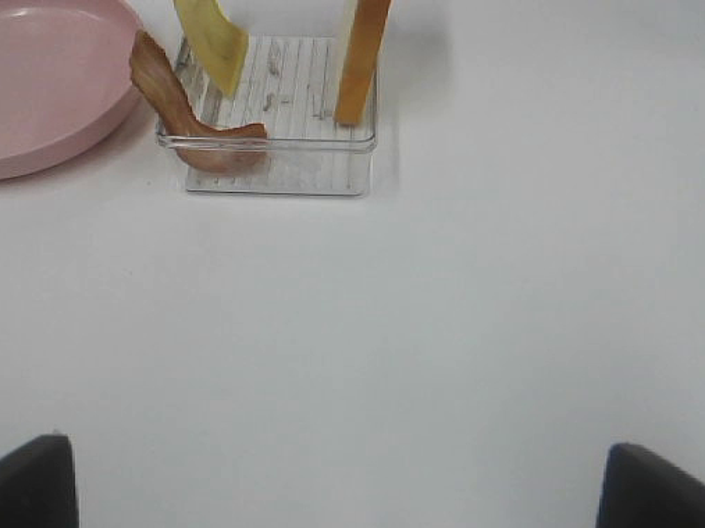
Left or right of the claw is the yellow cheese slice near (219, 42)? Answer in a sentence.
To bring the tool in line with the yellow cheese slice near (219, 42), nudge it left.
What is the distance between the camera and the yellow cheese slice near (219, 42), in cm? Round it. Answer in a sentence.
Relative to the camera, the yellow cheese slice near (219, 42) sits at a depth of 50 cm.
In the hand cam, gripper up or down to aim squarely at the yellow cheese slice near (219, 42)? Answer in a sentence.
Pointing the TCP at the yellow cheese slice near (219, 42) means moving it in the image up.
